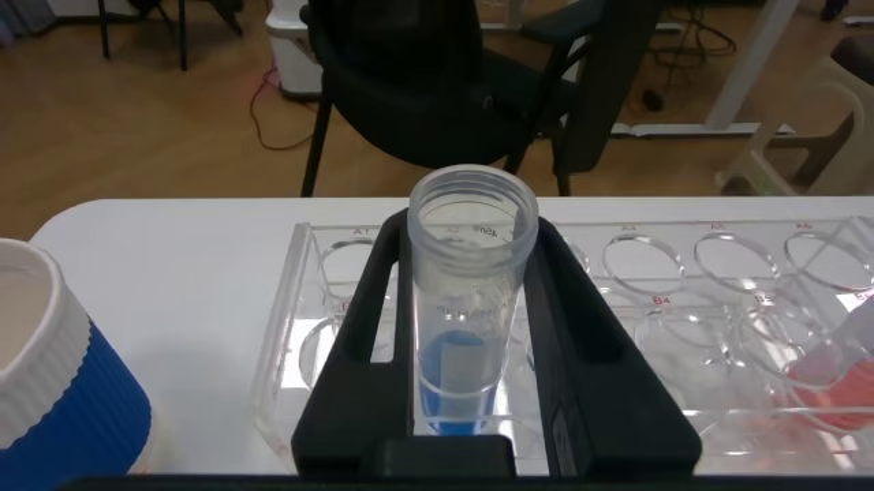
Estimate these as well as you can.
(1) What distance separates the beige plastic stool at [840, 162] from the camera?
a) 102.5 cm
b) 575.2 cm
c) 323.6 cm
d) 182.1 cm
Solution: a
